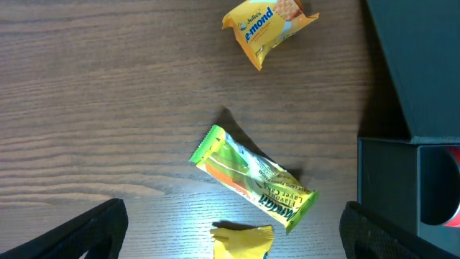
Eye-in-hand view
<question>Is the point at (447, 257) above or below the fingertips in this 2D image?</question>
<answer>The point at (447, 257) appears below the fingertips in the 2D image.</answer>
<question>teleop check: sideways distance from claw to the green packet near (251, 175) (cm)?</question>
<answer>2.0 cm right, approximately.</answer>
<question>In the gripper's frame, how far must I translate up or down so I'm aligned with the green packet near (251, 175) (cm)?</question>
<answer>Go 6.6 cm down.</answer>
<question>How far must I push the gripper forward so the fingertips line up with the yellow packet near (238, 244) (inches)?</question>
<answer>3.3 in or so.</answer>
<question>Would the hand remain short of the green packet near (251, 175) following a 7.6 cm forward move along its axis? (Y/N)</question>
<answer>Y.</answer>
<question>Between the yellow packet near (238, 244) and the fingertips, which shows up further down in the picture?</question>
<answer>The yellow packet near (238, 244) is further down in the picture.</answer>
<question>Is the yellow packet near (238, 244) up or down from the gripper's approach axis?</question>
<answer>Move the gripper down.</answer>
